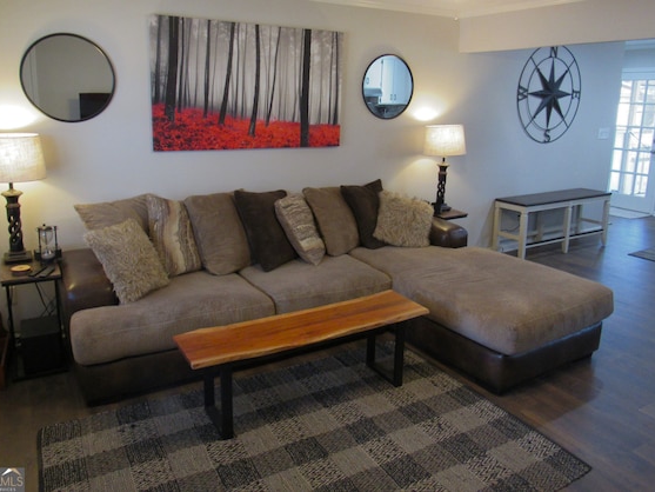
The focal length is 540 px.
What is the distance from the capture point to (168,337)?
111 inches

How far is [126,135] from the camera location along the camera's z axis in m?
3.53

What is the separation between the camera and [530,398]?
9.73ft

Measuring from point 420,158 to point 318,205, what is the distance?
1.42 m

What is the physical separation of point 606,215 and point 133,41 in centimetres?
522

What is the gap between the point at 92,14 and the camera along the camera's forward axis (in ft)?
10.8

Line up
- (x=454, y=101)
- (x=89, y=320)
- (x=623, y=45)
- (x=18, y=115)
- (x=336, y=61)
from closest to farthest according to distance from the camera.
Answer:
(x=89, y=320) < (x=18, y=115) < (x=336, y=61) < (x=454, y=101) < (x=623, y=45)

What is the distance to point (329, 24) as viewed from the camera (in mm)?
4125

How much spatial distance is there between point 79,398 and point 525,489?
7.35 feet

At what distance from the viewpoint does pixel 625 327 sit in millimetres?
3910

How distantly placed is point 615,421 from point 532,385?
0.46 meters

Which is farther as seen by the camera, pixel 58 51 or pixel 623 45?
pixel 623 45

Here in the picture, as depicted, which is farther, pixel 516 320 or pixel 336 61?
pixel 336 61

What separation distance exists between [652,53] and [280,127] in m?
6.18

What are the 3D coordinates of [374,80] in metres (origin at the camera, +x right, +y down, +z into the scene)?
(0.39, -1.37, 4.45)

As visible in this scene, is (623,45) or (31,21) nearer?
(31,21)

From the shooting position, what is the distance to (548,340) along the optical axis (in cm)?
301

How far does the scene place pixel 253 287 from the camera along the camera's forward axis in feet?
10.7

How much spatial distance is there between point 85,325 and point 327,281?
141cm

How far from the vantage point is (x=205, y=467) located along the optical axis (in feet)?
7.65

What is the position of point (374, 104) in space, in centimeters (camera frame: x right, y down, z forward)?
(39, -119, 451)

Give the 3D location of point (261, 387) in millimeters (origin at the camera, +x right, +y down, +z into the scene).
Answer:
(-365, 786, 2983)

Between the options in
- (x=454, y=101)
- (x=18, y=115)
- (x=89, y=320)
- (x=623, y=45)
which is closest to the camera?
(x=89, y=320)
